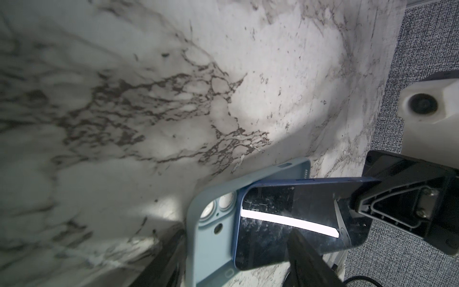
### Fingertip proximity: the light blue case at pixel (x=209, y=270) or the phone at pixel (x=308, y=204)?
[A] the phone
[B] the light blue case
[B] the light blue case

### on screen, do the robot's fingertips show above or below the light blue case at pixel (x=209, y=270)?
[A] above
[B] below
[A] above

